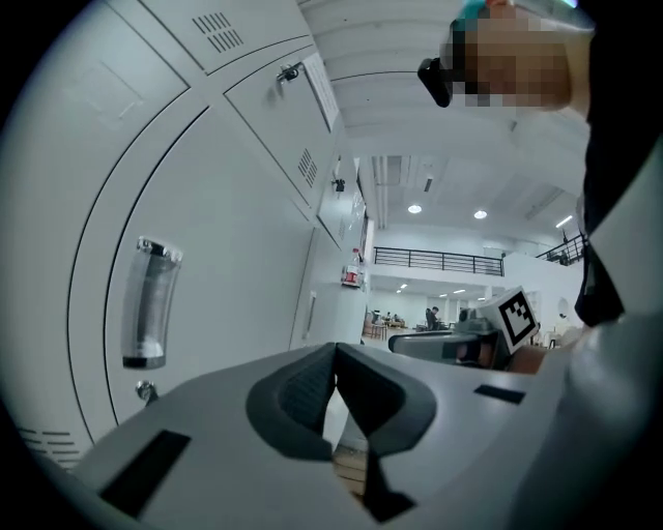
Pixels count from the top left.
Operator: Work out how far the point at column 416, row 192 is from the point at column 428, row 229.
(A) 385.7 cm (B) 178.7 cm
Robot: (B)
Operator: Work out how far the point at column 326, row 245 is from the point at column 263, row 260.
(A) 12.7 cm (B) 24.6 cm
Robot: (B)
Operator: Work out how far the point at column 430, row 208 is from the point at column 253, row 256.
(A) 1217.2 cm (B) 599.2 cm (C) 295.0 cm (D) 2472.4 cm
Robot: (B)
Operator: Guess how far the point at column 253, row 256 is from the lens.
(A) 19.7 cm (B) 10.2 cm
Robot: (A)
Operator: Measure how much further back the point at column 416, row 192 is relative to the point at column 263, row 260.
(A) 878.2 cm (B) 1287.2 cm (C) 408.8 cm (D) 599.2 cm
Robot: (C)
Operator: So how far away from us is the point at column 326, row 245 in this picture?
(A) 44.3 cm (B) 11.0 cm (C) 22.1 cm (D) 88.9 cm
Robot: (A)
